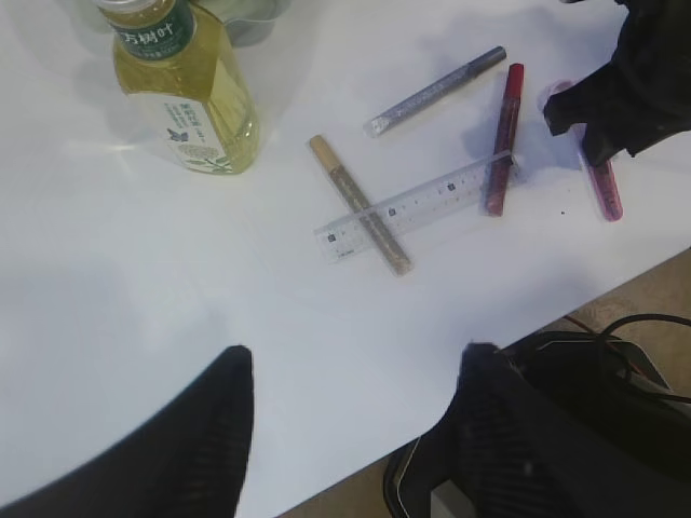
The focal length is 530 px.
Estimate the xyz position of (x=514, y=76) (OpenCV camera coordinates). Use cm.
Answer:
(13.6, -13.3, 43.3)

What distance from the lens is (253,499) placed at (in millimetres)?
370

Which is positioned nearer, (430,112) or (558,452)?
(558,452)

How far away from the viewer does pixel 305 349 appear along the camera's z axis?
0.393 m

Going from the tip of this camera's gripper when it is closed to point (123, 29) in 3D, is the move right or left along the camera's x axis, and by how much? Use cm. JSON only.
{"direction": "left", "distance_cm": 11.0}

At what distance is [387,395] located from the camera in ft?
1.261

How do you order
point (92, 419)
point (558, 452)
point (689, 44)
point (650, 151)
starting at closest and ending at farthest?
1. point (558, 452)
2. point (689, 44)
3. point (92, 419)
4. point (650, 151)

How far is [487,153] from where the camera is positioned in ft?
1.399

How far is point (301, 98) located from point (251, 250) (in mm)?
134

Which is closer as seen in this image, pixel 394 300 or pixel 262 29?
pixel 394 300

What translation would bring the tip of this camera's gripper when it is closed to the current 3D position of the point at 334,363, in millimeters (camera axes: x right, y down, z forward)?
(-11, 59, 270)

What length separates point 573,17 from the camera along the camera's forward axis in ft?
1.490

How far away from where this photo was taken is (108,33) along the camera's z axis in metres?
0.457

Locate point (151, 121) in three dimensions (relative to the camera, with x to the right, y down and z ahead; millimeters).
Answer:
(-124, -76, 341)

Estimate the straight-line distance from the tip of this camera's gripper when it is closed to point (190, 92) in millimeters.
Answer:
234

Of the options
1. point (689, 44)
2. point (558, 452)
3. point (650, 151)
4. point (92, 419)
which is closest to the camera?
point (558, 452)

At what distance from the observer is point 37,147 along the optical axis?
0.433 meters

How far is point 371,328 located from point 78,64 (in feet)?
1.079

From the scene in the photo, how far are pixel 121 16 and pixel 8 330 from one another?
269 millimetres

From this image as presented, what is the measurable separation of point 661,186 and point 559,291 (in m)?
0.119

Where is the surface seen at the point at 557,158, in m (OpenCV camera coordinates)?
(0.168, -0.065, 0.425)

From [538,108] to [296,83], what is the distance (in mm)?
199

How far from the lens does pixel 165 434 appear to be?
82mm

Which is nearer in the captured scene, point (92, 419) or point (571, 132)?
point (92, 419)

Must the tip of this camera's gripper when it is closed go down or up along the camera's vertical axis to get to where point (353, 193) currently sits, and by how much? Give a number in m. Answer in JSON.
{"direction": "up", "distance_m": 0.068}

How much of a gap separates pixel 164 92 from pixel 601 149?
28.6cm

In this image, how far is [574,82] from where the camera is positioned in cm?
44.0
